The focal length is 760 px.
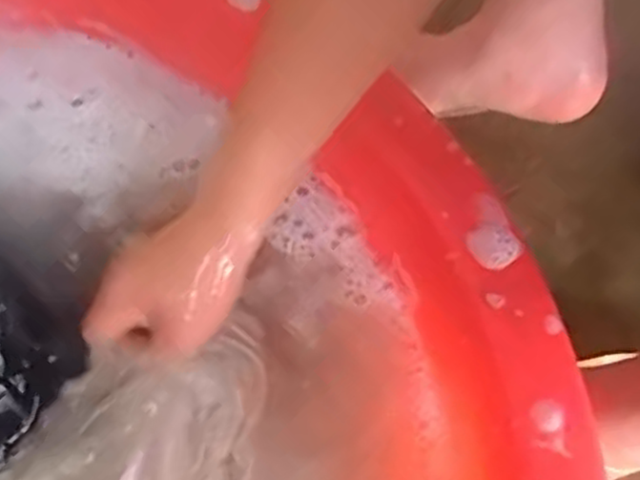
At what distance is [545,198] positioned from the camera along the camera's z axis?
61.4 cm

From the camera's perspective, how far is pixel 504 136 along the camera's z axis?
2.116 feet

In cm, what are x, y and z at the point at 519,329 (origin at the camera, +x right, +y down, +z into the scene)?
(9.3, 4.4, 37.2)

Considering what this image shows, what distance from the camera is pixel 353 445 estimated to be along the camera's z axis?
400 millimetres

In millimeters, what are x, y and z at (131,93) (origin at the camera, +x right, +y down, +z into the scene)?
(-116, -87, 469)

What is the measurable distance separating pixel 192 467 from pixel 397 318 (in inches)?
5.55

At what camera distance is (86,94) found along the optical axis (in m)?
0.464

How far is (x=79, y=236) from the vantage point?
0.427 m

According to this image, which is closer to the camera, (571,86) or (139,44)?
(139,44)

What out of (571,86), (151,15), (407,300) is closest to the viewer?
(407,300)

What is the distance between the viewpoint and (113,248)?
431 millimetres

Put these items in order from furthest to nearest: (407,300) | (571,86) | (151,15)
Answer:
(571,86), (151,15), (407,300)

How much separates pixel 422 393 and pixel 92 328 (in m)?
0.185

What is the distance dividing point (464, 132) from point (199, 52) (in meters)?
0.245

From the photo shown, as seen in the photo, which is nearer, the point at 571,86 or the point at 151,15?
the point at 151,15

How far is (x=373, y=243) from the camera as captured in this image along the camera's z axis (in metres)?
0.436

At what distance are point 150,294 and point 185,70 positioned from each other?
166mm

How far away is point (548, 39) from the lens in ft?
1.778

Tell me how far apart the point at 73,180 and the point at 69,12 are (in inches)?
4.46

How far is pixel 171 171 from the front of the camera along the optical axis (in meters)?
0.455

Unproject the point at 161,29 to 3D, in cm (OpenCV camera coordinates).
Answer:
(-9.9, -12.7, 48.2)

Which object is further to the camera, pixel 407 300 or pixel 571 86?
pixel 571 86

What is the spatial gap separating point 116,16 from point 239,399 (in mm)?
253
